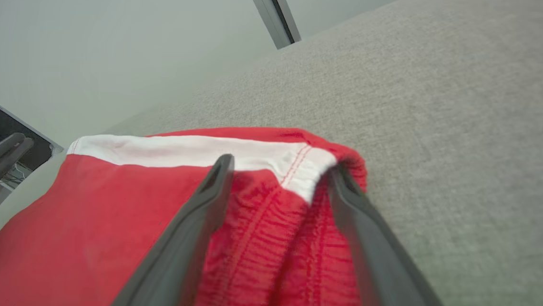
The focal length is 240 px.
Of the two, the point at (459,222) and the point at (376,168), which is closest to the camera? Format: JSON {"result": "point at (459,222)"}
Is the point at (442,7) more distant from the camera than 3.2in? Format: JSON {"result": true}
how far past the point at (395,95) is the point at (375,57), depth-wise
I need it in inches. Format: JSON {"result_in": 1.3}
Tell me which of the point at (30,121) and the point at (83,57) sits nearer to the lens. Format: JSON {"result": "point at (83,57)"}
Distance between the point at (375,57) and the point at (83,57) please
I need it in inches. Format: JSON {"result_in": 30.2}
